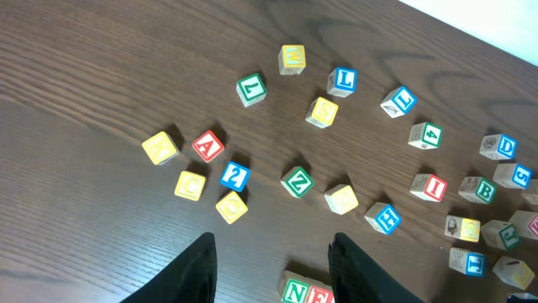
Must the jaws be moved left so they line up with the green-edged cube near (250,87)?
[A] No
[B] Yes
B
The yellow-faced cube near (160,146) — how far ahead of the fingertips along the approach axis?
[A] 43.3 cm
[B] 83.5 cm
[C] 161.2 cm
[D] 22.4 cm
D
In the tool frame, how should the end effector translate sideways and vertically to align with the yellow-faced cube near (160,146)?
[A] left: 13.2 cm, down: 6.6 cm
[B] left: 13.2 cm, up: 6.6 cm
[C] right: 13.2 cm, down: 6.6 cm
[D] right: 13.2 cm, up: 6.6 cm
A
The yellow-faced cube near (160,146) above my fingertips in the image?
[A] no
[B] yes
B
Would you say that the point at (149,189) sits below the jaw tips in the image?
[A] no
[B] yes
A
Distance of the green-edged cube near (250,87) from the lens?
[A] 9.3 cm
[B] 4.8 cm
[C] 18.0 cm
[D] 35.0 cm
D
